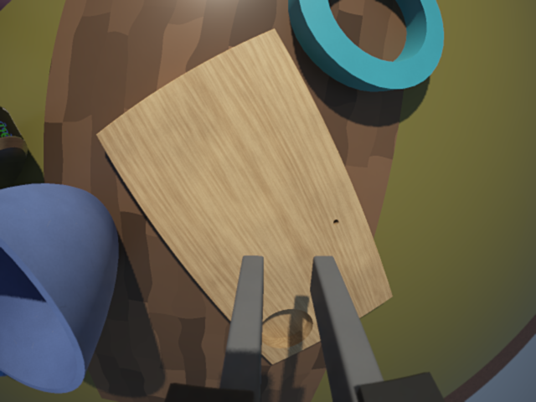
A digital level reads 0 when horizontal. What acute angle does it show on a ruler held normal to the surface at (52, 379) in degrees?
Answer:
0
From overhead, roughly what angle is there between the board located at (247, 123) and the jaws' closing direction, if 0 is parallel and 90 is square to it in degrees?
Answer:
61
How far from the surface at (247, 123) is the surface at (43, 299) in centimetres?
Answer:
18.0
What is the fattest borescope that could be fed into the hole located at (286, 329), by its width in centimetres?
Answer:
4.3
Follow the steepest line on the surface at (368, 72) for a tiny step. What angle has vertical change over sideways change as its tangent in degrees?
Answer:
0
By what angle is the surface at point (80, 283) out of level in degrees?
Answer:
88
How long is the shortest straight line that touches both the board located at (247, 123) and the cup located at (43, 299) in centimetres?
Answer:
2.2
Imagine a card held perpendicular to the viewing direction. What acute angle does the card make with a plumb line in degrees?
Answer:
71
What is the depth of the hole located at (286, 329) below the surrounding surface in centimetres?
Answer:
1.2
